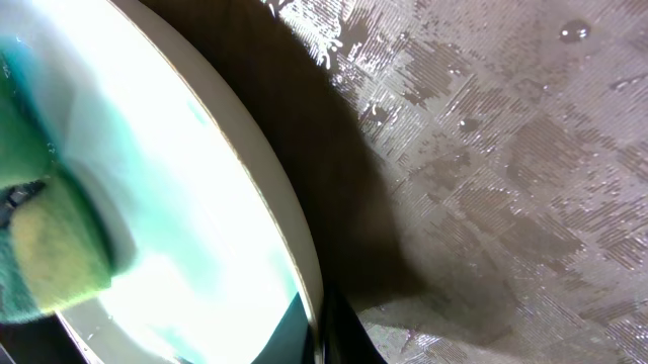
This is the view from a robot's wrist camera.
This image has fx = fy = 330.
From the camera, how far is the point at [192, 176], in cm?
9.9

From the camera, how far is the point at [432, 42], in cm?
5.8

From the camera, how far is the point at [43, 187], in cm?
13.8

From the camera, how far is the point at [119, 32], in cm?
8.8

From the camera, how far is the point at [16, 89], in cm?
12.5

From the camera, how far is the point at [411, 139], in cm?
6.6

